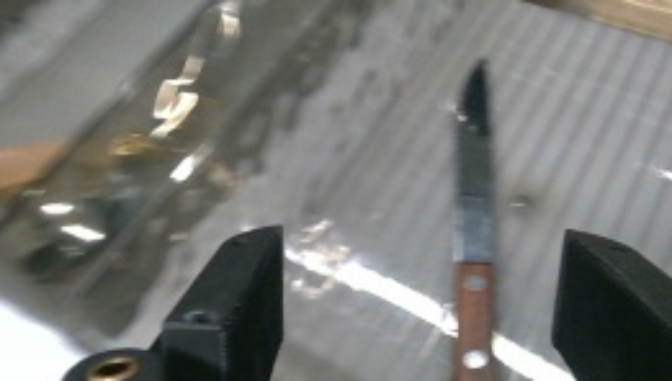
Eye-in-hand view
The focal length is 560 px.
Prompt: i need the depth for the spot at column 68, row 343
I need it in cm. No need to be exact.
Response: 22 cm

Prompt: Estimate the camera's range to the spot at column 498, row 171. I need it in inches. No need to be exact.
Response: 9 in

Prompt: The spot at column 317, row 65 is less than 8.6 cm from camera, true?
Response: nope

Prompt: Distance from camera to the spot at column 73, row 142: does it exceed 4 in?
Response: yep

